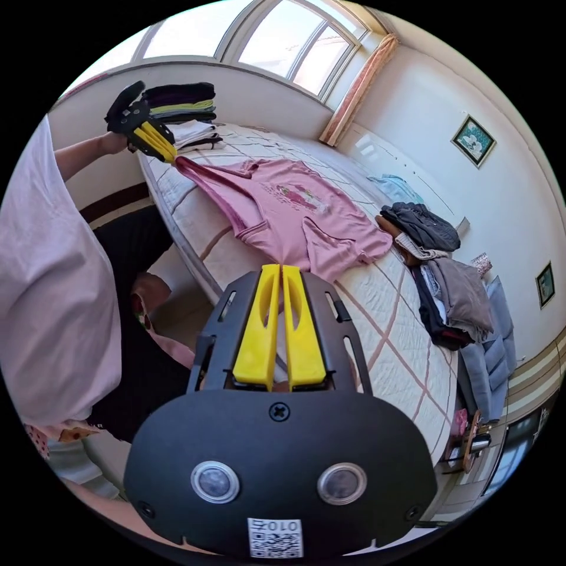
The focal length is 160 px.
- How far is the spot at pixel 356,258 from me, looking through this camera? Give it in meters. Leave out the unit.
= 0.395
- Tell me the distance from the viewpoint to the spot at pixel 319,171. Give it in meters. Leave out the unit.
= 0.786
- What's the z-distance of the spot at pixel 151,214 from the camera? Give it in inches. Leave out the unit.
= 17.0
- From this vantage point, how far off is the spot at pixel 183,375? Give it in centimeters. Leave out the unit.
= 25.9
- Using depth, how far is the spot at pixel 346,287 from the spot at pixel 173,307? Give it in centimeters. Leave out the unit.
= 83.7
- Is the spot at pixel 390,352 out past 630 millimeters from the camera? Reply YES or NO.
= NO
